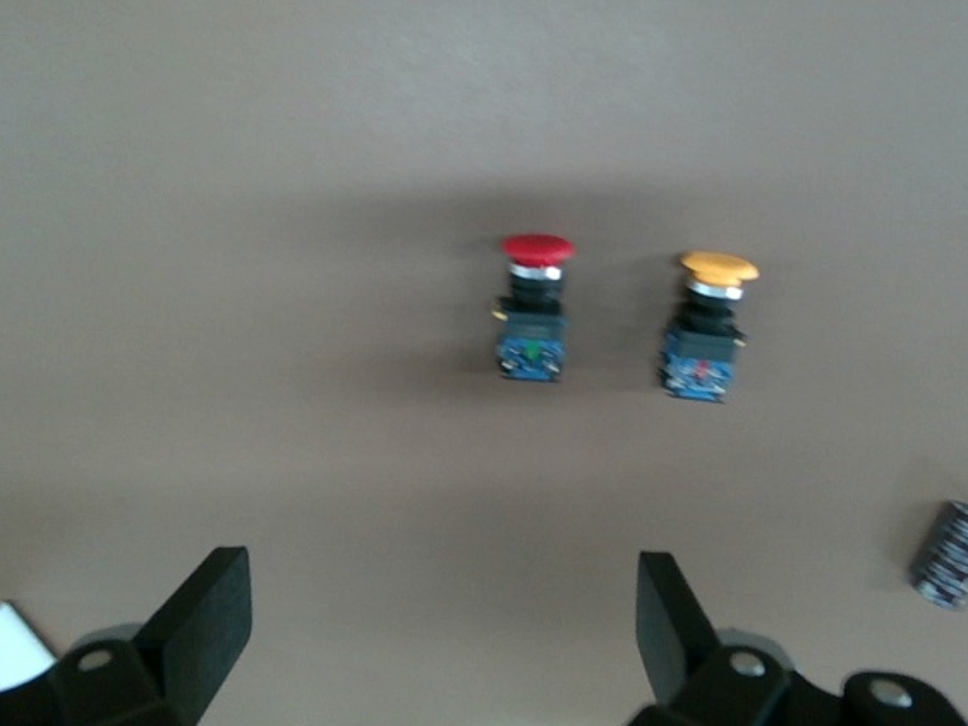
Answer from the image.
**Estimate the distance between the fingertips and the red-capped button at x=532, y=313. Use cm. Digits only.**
21.2

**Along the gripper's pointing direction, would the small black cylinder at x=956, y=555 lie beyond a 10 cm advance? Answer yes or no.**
Yes.

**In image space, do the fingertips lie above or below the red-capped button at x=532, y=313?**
Below.

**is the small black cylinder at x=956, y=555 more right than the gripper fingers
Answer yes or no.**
Yes.

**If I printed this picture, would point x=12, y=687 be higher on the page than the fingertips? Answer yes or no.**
No.

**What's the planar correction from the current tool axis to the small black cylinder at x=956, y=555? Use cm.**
30.1 right, 11.0 down

